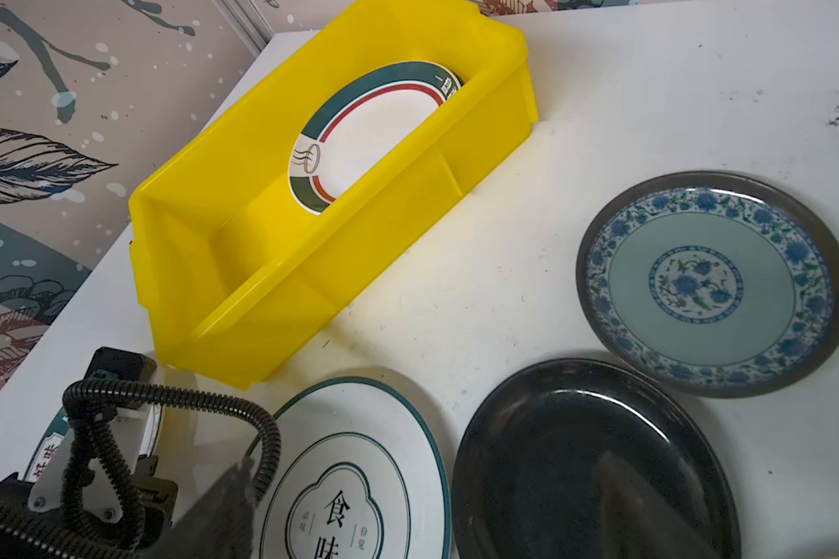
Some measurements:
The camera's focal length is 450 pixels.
### Work out how far left or right the black plate at pixel (x=570, y=410) is from the claw. Use mm.
Right: 89 millimeters

